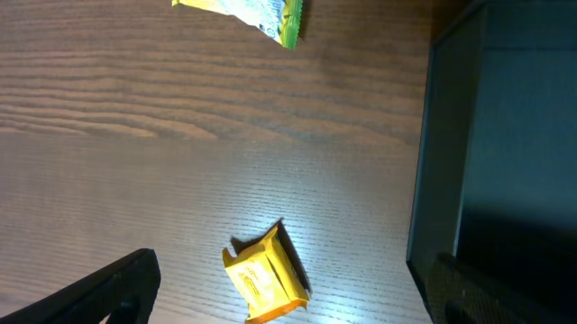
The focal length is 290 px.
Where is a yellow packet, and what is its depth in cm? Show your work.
Pixel: (259, 270)
Edge pixels: (238, 290), (291, 266)
Size in the image = √((291 − 238)² + (290 − 266)²) = 58 px
True size ≈ 5.0 cm
Distance from the camera = focal length × true size ÷ size in the image = 290 × 5.0 ÷ 58 = 25.0 cm
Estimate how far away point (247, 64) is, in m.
0.253
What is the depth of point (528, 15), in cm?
20.6
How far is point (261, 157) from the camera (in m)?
0.261
